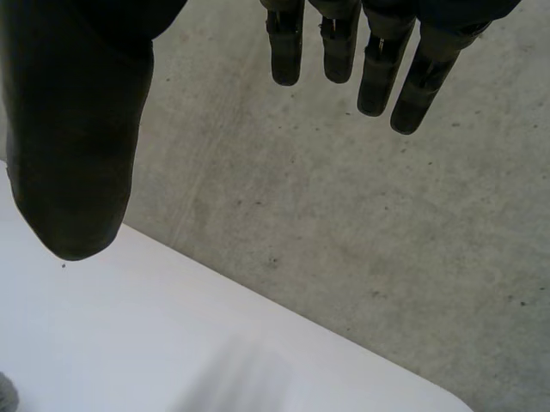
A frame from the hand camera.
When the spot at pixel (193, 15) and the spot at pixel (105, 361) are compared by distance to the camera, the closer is the spot at pixel (105, 361).
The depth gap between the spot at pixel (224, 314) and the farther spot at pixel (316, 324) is 10.8 centimeters.
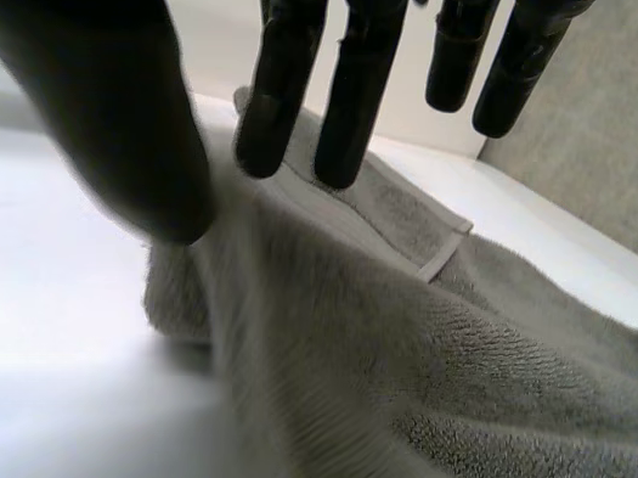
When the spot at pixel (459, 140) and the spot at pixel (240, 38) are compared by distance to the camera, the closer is the spot at pixel (240, 38).
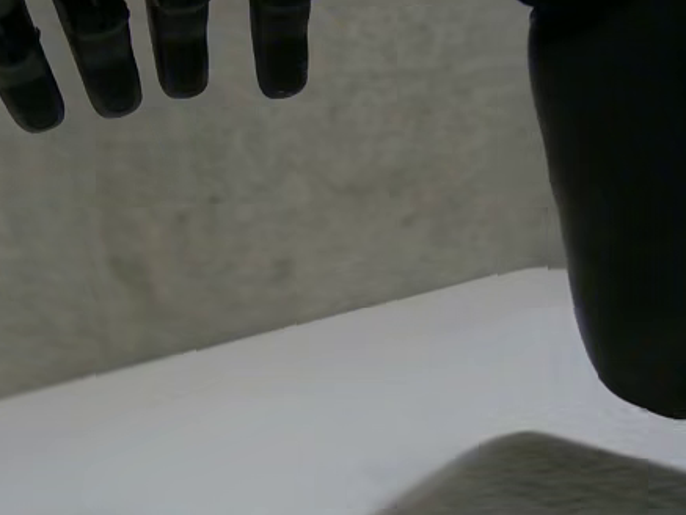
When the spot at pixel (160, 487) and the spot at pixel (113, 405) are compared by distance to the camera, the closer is the spot at pixel (160, 487).
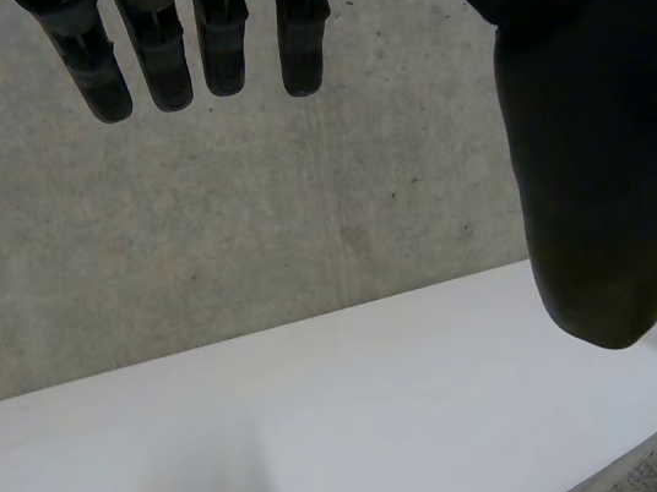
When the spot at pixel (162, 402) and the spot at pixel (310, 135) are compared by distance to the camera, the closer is the spot at pixel (162, 402).
